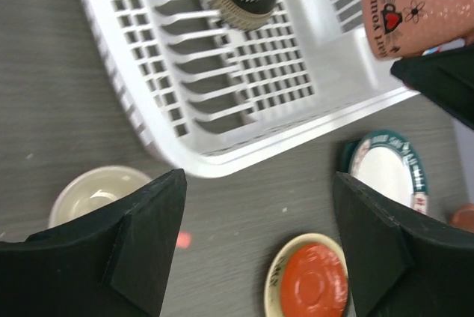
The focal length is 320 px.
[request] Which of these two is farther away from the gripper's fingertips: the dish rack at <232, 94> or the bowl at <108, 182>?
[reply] The dish rack.
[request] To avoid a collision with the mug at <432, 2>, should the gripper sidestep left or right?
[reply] Left.
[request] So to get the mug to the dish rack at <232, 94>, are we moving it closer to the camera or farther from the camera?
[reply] Farther.
